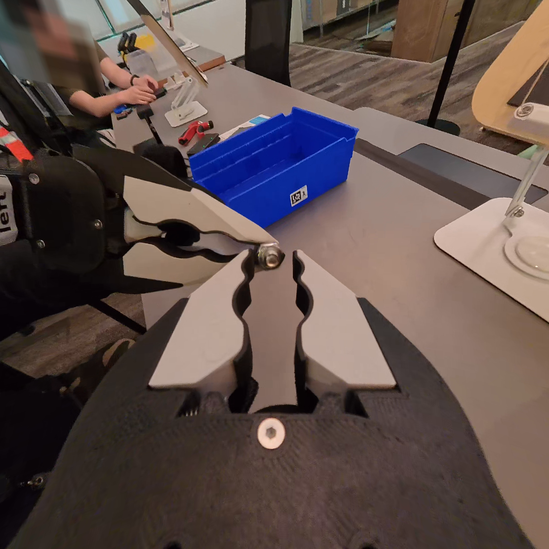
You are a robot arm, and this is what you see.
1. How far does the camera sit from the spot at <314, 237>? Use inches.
17.0 in
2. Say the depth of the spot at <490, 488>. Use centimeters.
4.5 cm
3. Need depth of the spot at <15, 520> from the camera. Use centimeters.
18.9 cm
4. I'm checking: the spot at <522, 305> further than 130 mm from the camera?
Yes
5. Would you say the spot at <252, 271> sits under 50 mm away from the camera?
No
